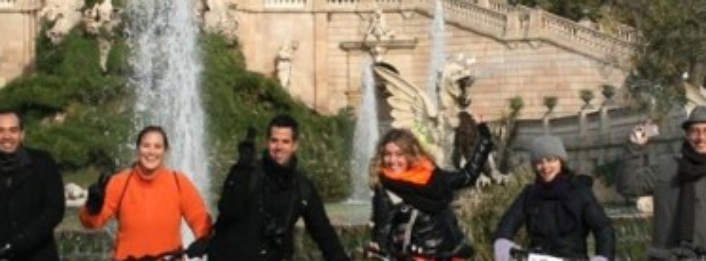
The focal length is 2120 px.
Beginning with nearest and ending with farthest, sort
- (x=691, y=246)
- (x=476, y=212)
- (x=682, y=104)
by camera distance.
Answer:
(x=691, y=246), (x=476, y=212), (x=682, y=104)

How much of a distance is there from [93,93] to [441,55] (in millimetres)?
10122

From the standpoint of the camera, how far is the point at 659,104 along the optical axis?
39748 millimetres

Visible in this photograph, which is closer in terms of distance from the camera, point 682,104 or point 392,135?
point 392,135

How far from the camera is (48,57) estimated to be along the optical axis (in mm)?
47779

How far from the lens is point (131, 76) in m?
45.2

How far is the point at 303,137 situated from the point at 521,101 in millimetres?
5896

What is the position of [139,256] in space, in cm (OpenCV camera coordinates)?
(-103, 61, 1037)

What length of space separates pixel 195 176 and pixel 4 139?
58.2 feet

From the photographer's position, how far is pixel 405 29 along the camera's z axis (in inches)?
2066

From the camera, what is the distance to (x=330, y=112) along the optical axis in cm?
5202

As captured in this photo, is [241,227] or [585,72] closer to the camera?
[241,227]

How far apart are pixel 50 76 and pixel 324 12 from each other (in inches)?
362

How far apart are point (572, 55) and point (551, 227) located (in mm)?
39376

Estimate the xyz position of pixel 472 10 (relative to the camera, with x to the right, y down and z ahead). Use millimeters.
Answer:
(2899, -2927, 51658)

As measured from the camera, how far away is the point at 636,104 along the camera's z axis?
4133 cm

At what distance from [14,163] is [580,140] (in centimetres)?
3319

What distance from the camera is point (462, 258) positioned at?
1082 centimetres

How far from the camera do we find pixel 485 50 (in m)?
51.4

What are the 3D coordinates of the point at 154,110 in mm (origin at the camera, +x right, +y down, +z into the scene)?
(-3758, -380, 40661)

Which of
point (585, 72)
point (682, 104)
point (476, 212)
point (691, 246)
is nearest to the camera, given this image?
point (691, 246)

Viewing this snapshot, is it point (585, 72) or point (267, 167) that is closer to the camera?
point (267, 167)

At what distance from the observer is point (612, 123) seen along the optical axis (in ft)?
138
